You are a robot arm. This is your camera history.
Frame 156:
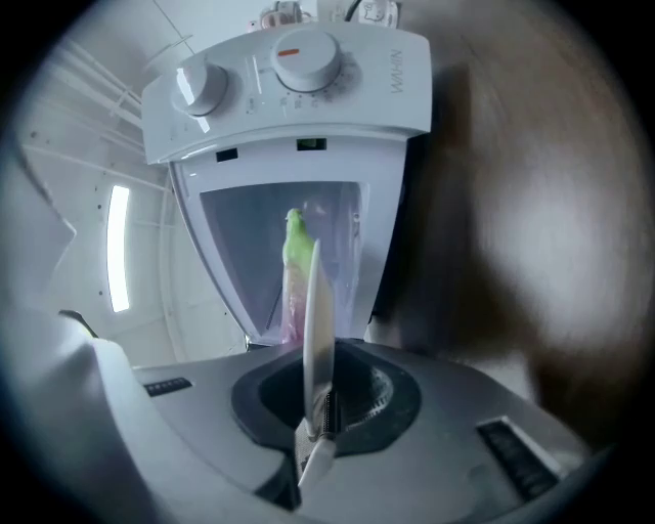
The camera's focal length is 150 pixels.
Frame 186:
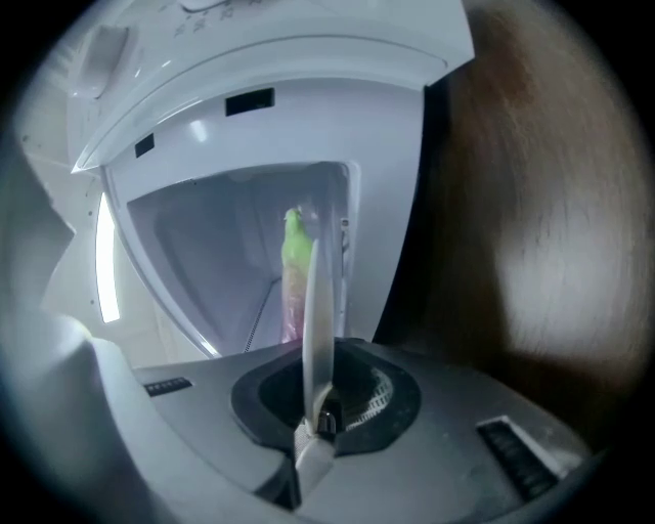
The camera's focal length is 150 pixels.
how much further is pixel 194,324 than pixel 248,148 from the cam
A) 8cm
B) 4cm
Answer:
A
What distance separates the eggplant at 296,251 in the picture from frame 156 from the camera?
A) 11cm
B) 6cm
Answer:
A
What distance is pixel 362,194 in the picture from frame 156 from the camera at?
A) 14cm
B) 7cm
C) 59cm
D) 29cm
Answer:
A
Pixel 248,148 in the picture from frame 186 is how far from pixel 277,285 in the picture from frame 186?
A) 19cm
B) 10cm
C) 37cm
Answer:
C
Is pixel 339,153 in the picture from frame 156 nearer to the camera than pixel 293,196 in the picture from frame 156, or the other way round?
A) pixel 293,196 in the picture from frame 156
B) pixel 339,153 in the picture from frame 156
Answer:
B
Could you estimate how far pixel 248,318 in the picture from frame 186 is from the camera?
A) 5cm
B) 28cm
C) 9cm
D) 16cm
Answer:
B
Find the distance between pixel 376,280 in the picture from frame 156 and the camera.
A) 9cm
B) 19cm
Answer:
B
